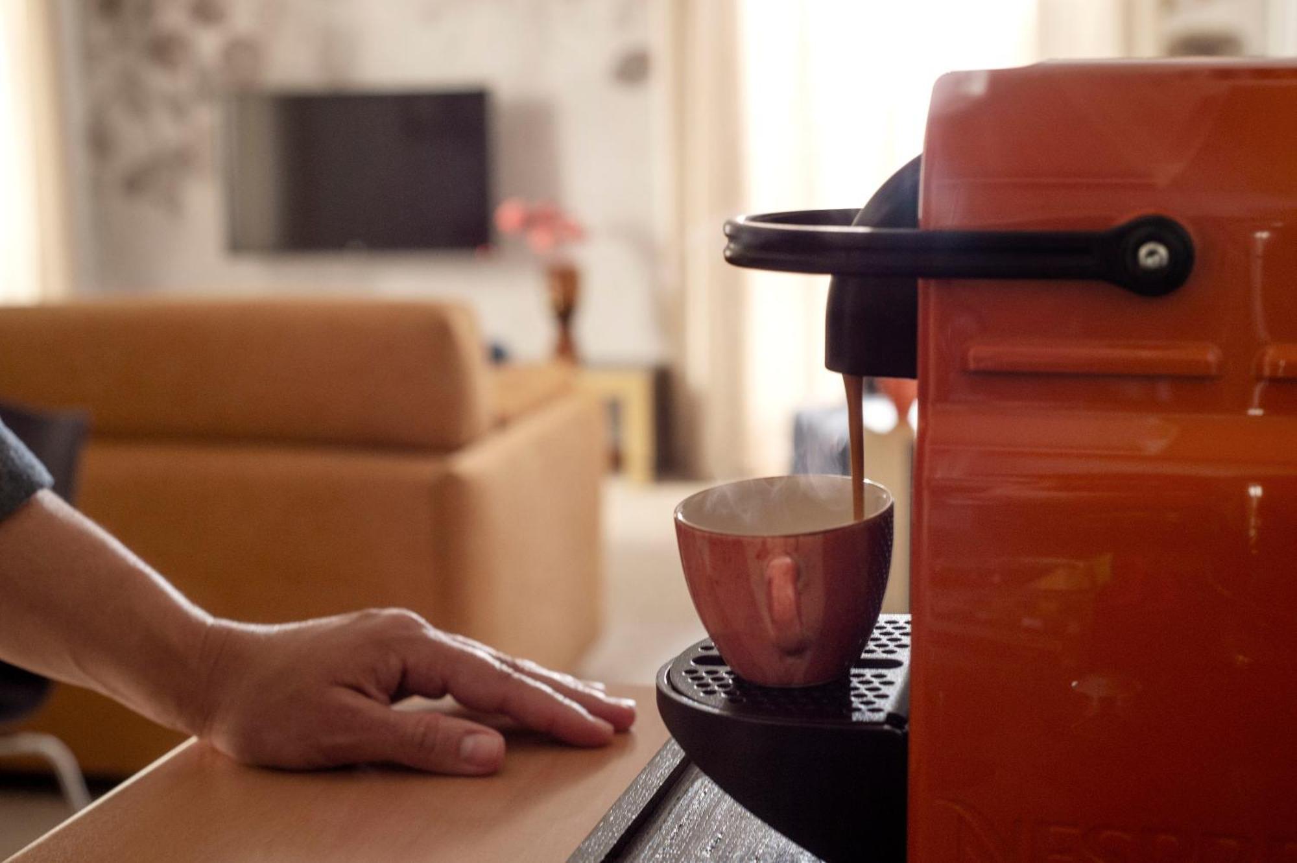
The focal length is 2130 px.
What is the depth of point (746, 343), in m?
4.329
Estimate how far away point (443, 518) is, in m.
2.014
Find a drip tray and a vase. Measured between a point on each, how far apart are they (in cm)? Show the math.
Drip tray: pixel (807, 703), depth ≈ 69.8 cm
Vase: pixel (563, 306), depth ≈ 423.5 cm
Offset across the image ≈ 40.3 cm
Depth offset = 423.5 - 69.8 = 353.7 cm
Total distance = √(offset across the image² + depth offset²) = √(40.3² + 353.7²) = 356.0 cm
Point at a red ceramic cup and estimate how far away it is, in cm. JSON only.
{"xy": [787, 574], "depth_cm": 68.3}
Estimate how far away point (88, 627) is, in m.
0.864
